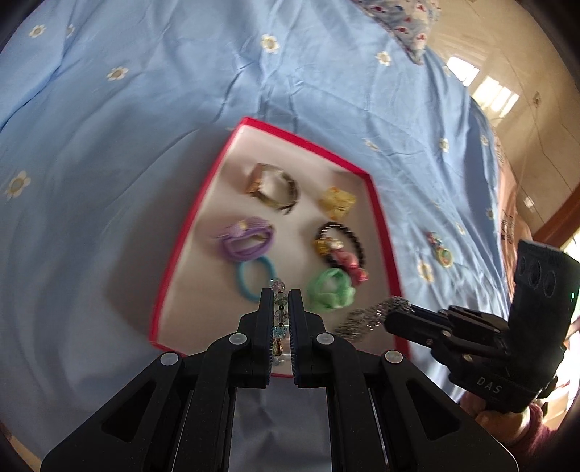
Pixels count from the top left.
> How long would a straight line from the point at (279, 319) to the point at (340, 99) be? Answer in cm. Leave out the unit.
52.7
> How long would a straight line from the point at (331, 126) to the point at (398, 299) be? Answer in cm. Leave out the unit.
38.6
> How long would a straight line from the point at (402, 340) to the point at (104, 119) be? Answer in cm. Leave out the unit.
46.6
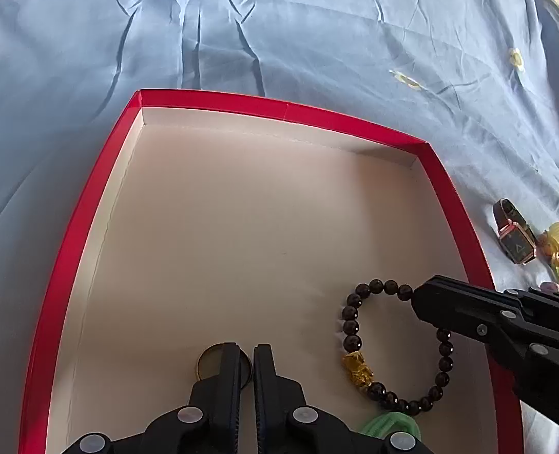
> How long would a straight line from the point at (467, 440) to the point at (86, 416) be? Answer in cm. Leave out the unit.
18.1
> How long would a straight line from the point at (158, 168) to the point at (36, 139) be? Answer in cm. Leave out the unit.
11.9
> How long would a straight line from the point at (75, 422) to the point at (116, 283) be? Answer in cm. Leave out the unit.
6.4
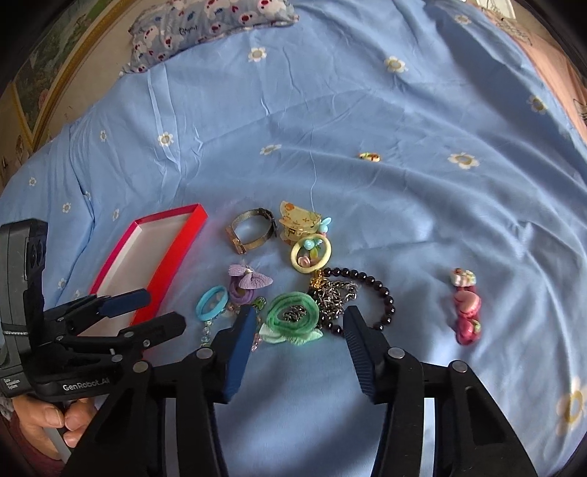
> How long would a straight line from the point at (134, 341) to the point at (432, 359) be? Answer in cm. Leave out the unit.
18.4
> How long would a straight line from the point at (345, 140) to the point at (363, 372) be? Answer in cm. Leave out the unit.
35.1
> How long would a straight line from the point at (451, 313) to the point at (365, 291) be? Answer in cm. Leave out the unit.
6.9
